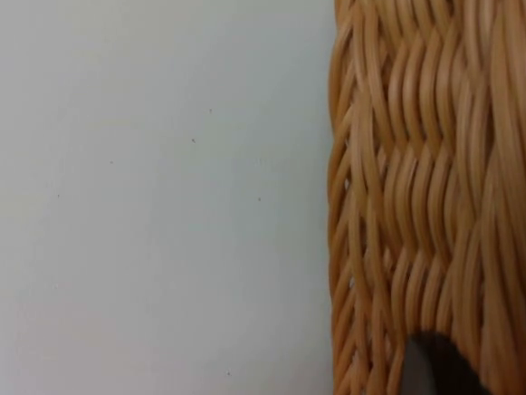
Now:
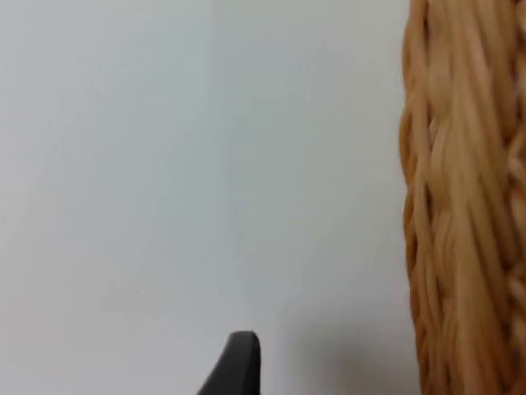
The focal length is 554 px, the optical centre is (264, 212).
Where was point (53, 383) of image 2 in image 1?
out of view
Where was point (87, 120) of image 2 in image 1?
out of view
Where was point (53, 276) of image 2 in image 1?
out of view
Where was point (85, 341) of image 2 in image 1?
out of view
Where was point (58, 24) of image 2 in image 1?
out of view
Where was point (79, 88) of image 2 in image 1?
out of view
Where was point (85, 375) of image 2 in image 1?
out of view
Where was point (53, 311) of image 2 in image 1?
out of view
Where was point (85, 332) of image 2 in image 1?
out of view
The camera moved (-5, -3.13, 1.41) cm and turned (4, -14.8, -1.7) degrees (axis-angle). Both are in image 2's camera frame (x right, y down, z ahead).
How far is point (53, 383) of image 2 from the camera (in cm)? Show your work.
In image 1: out of view, so can't triangulate
Depth ≈ 15.9 cm
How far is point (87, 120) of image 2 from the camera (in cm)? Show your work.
In image 1: out of view, so can't triangulate
Depth ≈ 15.5 cm
